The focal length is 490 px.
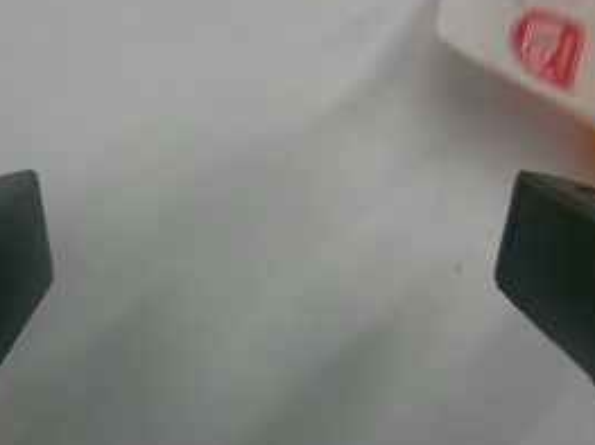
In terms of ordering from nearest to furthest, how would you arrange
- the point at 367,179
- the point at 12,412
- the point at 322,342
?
the point at 12,412
the point at 322,342
the point at 367,179

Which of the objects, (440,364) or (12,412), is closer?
(12,412)

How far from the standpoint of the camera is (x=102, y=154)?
0.451ft

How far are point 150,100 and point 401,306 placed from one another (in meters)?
0.097

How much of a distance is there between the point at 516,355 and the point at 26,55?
0.171 m

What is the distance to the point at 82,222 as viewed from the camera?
0.126 m

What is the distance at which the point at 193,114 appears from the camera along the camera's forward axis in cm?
15.2

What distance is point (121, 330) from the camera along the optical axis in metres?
0.114

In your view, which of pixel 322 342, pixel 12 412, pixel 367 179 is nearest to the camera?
pixel 12 412

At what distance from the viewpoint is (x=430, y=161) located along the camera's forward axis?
16.2 centimetres

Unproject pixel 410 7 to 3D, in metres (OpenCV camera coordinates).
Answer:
(0.045, -0.087, 0.202)

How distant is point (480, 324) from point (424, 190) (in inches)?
1.66

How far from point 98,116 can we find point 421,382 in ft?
0.385

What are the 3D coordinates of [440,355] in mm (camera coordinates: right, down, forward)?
(35, 33, 129)

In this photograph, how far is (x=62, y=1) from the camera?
0.165 m

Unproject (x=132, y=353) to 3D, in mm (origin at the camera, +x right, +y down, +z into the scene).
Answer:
(-39, 31, 112)

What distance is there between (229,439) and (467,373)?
2.40 inches

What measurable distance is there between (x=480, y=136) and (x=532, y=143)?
0.019 metres

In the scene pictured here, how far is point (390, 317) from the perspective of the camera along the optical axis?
0.431ft

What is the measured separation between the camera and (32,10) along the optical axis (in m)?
0.160

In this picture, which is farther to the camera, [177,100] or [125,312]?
[177,100]

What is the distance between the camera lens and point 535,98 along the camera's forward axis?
0.626 ft

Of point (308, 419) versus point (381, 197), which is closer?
point (308, 419)
